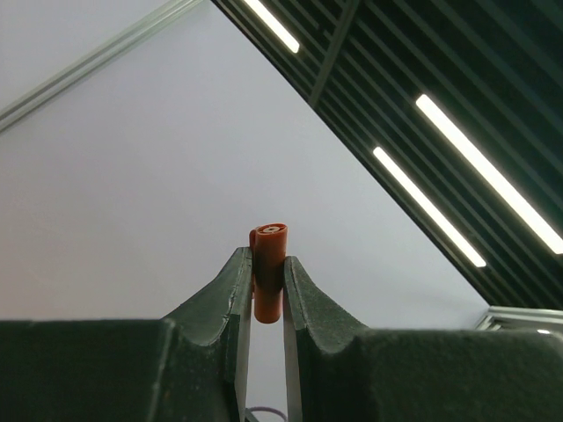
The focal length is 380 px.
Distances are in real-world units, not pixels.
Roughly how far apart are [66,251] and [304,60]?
9.385ft

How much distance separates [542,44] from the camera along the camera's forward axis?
165.1cm

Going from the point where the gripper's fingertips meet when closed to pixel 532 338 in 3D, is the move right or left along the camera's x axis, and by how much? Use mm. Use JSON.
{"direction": "right", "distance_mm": 28}

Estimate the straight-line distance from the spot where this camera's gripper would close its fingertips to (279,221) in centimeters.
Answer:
68.7

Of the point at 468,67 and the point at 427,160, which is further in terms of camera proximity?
the point at 427,160

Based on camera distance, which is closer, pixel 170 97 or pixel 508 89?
pixel 170 97

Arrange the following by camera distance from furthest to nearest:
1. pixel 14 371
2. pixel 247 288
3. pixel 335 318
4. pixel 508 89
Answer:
pixel 508 89 > pixel 247 288 > pixel 335 318 > pixel 14 371

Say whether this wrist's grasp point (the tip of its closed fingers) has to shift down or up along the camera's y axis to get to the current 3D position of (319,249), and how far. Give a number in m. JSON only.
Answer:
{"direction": "down", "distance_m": 0.064}

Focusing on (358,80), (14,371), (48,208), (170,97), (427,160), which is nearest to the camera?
(14,371)

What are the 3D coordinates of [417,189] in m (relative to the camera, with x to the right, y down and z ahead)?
(1.066, -0.169, 3.019)

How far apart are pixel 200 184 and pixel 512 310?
0.710 meters

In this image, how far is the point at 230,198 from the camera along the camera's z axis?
0.833 metres

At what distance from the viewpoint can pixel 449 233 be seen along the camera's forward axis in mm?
2940

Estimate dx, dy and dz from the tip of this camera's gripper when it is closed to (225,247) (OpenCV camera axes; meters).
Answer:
(-0.114, 0.058, 0.659)

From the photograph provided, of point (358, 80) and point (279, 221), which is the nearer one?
point (279, 221)

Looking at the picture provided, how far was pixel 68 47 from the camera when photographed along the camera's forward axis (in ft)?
2.709

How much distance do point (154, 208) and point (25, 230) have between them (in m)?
0.263

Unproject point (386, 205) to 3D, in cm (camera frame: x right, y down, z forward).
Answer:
(24.1, -1.3, 88.1)

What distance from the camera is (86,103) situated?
32.82 inches

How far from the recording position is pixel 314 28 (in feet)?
9.448

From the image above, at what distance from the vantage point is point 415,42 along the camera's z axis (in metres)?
2.184

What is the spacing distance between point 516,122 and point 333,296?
167.0cm

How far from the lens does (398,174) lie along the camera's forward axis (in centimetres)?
309.3

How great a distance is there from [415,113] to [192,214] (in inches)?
84.32

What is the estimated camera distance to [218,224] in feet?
2.678

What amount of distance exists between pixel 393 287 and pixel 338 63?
7.996 feet

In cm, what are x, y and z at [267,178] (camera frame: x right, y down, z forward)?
(-3.1, -7.2, 85.4)
